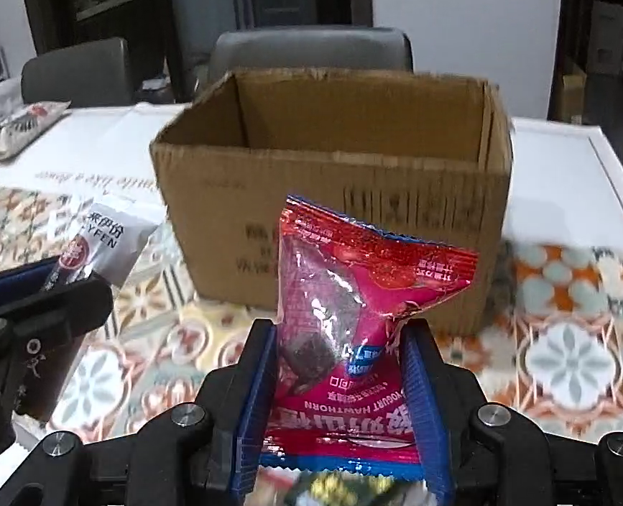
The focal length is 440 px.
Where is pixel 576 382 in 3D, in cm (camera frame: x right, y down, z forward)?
(19.1, 10.0, 27.4)

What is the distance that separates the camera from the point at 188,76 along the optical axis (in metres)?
1.70

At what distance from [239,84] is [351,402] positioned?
0.34 m

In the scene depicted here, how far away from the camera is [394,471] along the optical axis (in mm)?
111

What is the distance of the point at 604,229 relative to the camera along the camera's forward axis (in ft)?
1.29

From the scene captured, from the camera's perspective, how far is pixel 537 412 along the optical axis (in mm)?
264

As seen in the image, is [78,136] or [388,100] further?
[78,136]

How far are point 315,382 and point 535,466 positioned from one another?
0.06m

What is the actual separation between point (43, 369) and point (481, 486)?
140 millimetres

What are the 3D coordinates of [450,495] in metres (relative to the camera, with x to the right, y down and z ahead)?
(0.023, 0.042, 0.066)

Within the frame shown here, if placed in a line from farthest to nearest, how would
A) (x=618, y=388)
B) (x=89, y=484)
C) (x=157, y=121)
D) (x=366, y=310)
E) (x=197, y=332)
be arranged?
(x=157, y=121)
(x=197, y=332)
(x=618, y=388)
(x=366, y=310)
(x=89, y=484)

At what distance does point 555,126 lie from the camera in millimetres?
575

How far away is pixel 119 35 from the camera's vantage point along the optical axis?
2.15 metres

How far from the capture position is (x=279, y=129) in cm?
40.6

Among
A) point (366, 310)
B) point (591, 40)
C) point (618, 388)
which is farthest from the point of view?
point (591, 40)

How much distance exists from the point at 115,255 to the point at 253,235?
0.16 meters

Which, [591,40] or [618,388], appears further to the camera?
[591,40]

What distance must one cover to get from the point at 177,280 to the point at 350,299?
1.041ft

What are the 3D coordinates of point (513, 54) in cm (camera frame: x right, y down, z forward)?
(63.3, -61.5, 118.9)

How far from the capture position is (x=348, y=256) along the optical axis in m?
0.12

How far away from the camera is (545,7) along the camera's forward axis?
1053 mm

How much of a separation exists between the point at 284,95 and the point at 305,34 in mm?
393

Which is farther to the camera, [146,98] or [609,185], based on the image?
[146,98]
